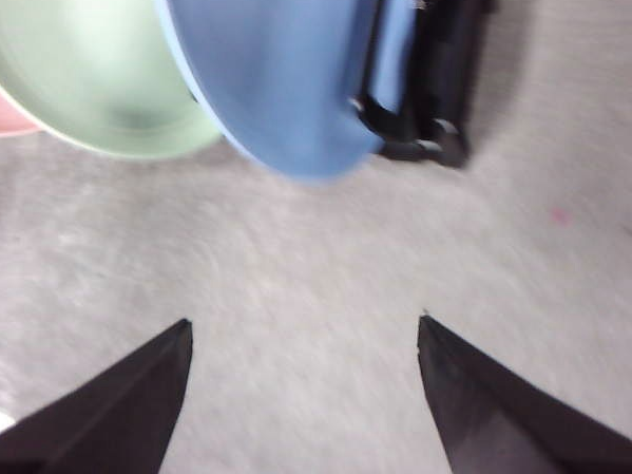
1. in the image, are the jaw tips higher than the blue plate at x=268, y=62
No.
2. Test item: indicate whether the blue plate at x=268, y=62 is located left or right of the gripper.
That's left.
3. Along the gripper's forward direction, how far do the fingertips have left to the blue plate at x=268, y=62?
About 15.1 cm along the axis.
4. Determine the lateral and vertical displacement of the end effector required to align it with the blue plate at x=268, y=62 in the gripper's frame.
It's 1.8 cm left and 5.9 cm up.
